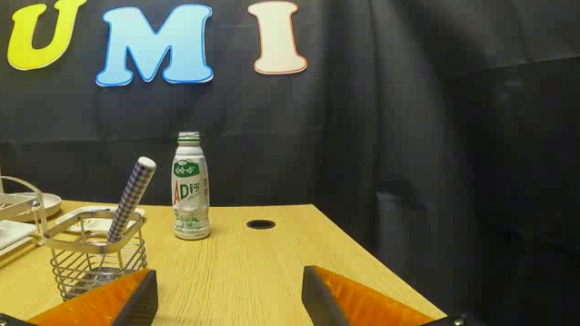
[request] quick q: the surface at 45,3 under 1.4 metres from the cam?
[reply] Yes
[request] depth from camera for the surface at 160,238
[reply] 47.6 centimetres
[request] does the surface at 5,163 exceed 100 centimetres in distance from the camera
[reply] No
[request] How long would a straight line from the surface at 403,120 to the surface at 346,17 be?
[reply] 39.6 centimetres
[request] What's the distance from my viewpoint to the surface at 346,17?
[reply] 78.3 centimetres
